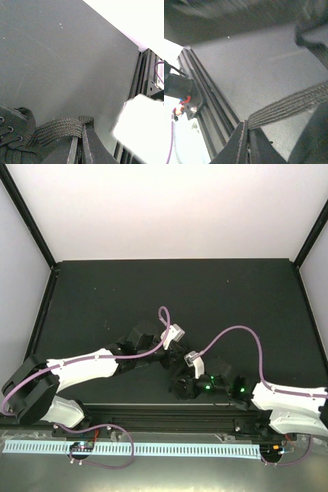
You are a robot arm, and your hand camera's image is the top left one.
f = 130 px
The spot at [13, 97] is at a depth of 22 centimetres.
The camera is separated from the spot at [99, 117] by 28 centimetres.
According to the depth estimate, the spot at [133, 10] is 52 centimetres from the camera.
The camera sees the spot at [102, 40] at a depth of 44 centimetres.
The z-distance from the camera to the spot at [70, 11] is 44 centimetres.
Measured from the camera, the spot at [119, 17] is 55 centimetres away.
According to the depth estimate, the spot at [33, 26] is 32 centimetres from the camera.
